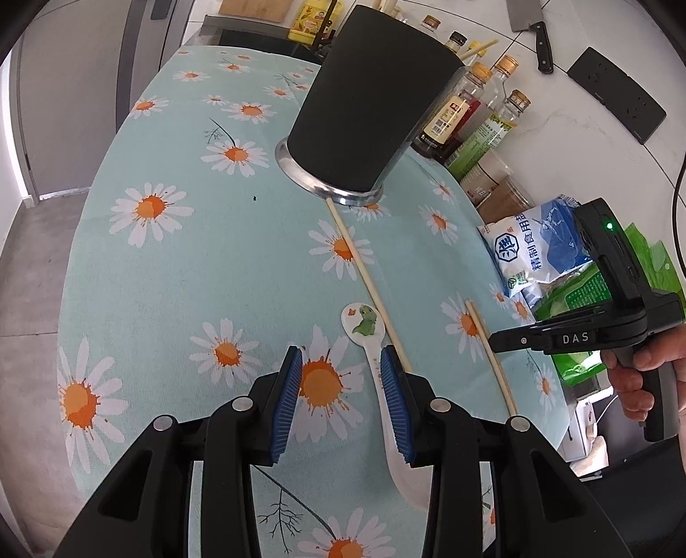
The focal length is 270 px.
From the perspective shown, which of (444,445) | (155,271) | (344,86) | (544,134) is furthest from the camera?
(544,134)

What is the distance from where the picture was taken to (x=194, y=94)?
0.251 meters

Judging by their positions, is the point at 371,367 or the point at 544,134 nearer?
the point at 371,367

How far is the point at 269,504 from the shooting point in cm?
9.5

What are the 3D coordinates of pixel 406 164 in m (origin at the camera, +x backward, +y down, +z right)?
(-0.363, -0.167, 0.092)

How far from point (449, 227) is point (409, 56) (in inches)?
8.56

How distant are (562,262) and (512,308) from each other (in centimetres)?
10.1

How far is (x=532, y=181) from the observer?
34.8cm

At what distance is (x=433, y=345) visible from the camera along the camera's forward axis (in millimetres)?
198

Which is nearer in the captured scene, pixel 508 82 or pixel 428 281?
pixel 428 281

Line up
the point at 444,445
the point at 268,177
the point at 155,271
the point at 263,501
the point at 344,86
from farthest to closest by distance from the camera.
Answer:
1. the point at 268,177
2. the point at 344,86
3. the point at 155,271
4. the point at 263,501
5. the point at 444,445

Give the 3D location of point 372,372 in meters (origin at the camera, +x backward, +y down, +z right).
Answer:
(-0.159, 0.057, 0.018)

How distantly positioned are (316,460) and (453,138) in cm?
49.3

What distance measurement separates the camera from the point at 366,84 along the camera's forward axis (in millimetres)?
159

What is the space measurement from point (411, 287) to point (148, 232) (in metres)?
0.203

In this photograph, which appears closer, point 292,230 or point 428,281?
point 292,230

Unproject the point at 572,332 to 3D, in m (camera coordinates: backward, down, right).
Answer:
(-0.129, 0.034, 0.151)

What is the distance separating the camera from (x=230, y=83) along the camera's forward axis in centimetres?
30.3

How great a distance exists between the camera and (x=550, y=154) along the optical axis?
310 millimetres

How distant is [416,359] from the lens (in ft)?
0.599

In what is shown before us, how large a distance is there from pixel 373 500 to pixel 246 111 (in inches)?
15.24

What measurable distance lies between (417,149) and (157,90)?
419 mm

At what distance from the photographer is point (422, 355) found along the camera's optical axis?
0.188 metres
